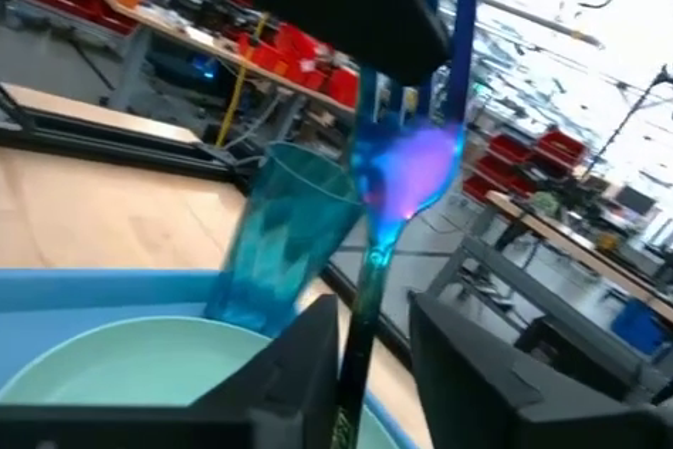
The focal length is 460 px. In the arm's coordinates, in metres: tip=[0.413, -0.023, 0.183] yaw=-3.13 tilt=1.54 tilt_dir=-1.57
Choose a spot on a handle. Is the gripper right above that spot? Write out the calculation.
Handle: at (362, 331)
Where the gripper would land: (373, 310)
Error right in the picture ~ -0.004 m
Error up in the picture ~ -0.014 m
Picture right, in the arm's axes = (cos(yaw), sin(yaw)) = (cos(-3.13), sin(-3.13)) = (-1.000, -0.012)
Picture up, in the arm's axes = (-sin(yaw), cos(yaw)) = (0.012, -1.000)
Move = error right * picture right + error up * picture up = -0.004 * (-1.000, -0.012) + (-0.014) * (0.012, -1.000) = (0.004, 0.014) m
Target = tip + move = (0.413, -0.023) + (0.004, 0.014) = (0.417, -0.009) m
Distance to move = sqrt(0.004**2 + 0.014**2) = 0.015 m
Lined up (within 0.02 m)? 0.015 < 0.02, so yes
